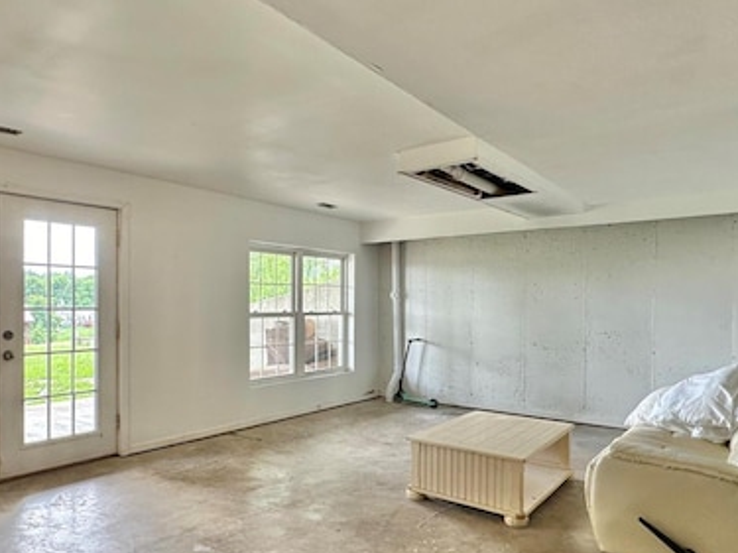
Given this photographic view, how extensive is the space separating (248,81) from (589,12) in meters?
1.43

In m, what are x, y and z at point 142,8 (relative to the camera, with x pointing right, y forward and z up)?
(-0.82, 1.81, 0.94)

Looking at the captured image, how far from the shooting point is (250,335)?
531 cm

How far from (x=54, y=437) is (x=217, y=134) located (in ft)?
8.54

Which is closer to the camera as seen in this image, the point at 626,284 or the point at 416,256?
the point at 626,284

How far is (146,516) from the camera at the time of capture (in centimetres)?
282

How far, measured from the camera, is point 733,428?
133 inches

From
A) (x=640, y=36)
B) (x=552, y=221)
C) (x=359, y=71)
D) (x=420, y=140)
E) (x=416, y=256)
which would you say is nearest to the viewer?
(x=640, y=36)

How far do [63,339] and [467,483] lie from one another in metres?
3.12

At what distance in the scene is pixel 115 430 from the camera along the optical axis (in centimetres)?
397

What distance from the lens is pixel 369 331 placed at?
22.8ft

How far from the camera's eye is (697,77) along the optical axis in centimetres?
229

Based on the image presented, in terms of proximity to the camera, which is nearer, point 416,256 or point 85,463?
point 85,463

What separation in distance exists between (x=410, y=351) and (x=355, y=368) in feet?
2.52

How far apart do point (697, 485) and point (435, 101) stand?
2.05 m

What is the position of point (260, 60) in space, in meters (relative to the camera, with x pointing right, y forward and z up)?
(-0.48, 2.23, 0.92)

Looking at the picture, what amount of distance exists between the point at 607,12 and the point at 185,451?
13.4 feet

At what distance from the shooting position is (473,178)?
12.4 ft

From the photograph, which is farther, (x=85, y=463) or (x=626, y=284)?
(x=626, y=284)

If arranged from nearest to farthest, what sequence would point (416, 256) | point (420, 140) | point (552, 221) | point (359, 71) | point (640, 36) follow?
point (640, 36) < point (359, 71) < point (420, 140) < point (552, 221) < point (416, 256)

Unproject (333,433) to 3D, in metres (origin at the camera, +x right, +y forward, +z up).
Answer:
(-0.39, 5.01, -1.59)

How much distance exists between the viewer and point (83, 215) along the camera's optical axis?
12.7ft

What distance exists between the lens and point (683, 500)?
239 cm
